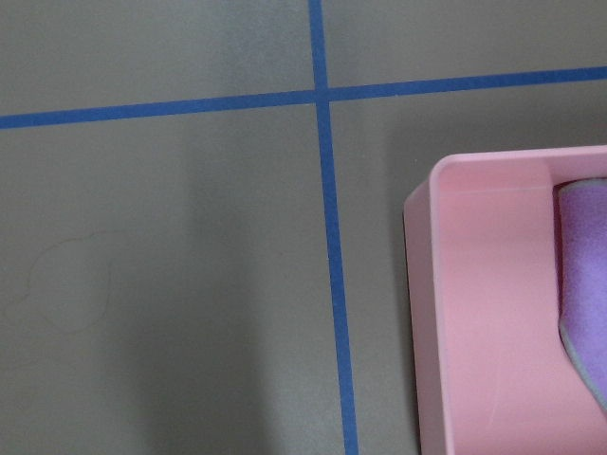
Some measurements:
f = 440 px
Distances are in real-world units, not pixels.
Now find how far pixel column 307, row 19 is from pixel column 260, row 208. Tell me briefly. Roughly 150 millimeters in a straight line.
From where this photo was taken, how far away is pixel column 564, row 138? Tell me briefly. 336 millimeters from the camera.
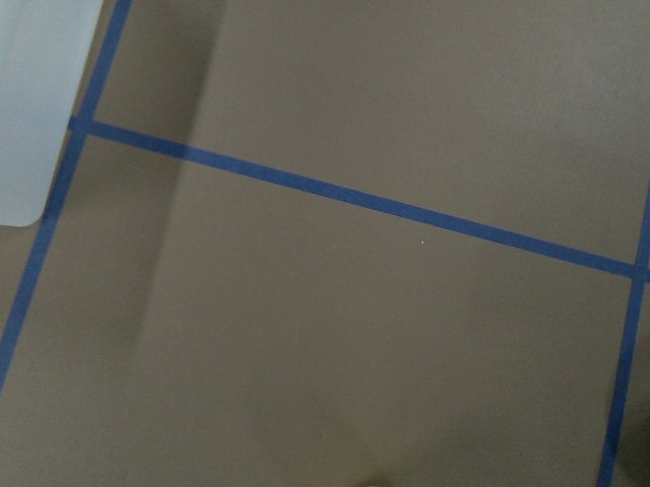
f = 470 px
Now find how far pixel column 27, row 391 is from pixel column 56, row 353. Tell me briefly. Roughly 28 millimeters in a straight line.
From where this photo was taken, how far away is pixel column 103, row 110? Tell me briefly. 312 millimeters from the camera.
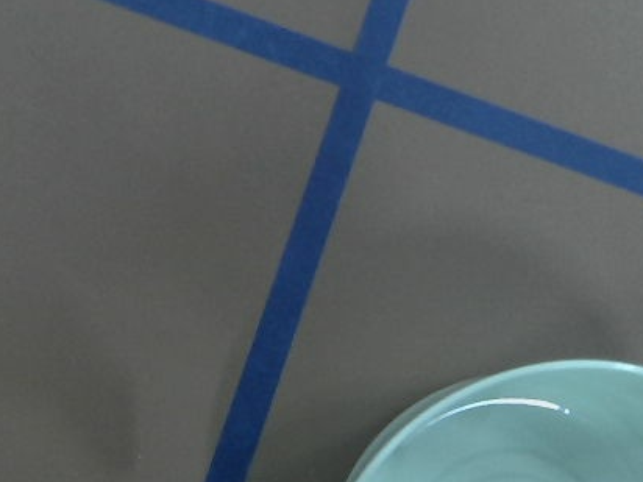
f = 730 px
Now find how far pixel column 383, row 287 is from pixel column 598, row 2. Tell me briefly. Roughly 102 millimeters in a straight line.
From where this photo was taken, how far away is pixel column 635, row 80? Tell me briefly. 207 millimeters from the camera.
